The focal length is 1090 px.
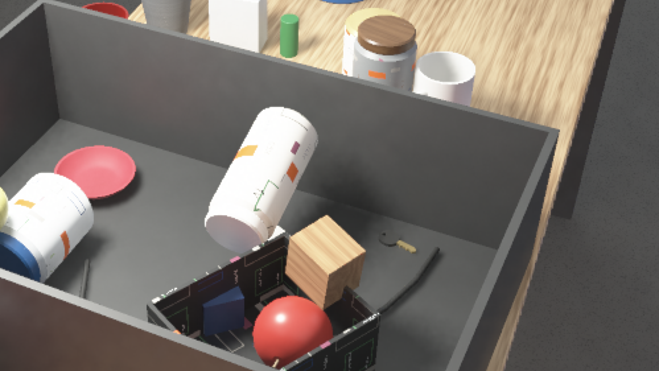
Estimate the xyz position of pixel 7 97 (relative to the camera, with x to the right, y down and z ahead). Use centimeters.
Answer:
(-36.6, -10.1, 120.9)

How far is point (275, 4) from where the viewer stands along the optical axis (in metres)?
1.568

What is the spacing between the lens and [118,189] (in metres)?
1.204

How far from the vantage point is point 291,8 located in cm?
156.1

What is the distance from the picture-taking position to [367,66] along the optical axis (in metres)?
1.243

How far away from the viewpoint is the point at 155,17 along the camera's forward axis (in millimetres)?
1456

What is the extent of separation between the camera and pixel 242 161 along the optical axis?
42.74 inches

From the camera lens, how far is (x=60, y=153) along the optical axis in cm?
128.0

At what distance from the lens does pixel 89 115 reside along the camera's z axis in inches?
51.54

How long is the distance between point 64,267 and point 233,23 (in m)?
0.456

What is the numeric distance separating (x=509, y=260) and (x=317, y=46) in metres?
0.603

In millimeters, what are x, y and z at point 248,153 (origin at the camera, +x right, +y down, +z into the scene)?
(-81, -32, 1090)
